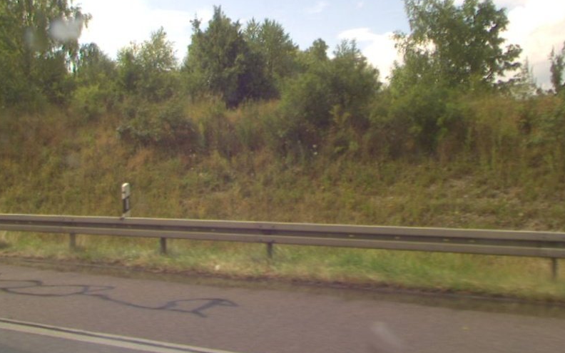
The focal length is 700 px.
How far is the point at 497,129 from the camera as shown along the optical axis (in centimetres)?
1690

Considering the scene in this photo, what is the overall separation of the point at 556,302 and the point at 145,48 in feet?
127

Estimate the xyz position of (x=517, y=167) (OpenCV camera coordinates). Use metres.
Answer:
(5.32, -0.21, 16.34)

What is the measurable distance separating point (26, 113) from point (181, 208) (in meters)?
10.8

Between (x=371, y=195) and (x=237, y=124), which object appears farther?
(x=237, y=124)

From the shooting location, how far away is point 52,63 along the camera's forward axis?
48.0 meters

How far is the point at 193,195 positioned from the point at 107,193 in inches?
114

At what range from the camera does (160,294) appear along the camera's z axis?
8.77m

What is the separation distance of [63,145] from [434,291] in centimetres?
1632

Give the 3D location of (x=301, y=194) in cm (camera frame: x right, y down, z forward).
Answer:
(44, 43, 1727)

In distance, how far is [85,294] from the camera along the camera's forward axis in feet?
28.3

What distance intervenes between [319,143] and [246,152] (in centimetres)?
219

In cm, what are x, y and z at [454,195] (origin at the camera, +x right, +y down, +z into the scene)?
(382, 40, 1600)

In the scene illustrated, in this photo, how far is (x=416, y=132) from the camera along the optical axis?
1751 cm

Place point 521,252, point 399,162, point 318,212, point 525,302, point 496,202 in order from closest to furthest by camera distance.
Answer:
point 525,302, point 521,252, point 496,202, point 318,212, point 399,162

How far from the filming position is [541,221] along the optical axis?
47.7 feet

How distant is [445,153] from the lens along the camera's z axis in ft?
56.3

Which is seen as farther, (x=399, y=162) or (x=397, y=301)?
(x=399, y=162)

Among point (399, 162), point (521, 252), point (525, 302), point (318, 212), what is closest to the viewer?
point (525, 302)

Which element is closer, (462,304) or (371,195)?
(462,304)

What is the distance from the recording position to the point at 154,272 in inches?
428

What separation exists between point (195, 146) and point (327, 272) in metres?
11.3

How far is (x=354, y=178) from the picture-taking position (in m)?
17.4
